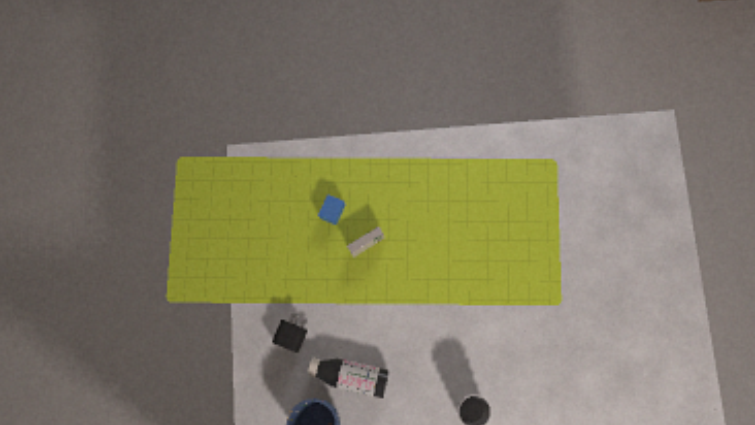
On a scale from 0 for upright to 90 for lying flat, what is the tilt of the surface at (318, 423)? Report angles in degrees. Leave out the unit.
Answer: 90
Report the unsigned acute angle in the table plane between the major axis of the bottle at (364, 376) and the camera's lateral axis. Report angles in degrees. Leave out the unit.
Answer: 13
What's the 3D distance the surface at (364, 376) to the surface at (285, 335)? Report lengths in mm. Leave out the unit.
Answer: 144
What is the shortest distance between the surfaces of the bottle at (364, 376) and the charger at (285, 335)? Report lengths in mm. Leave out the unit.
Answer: 28
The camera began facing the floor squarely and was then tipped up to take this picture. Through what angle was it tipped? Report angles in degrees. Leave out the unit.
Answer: 15
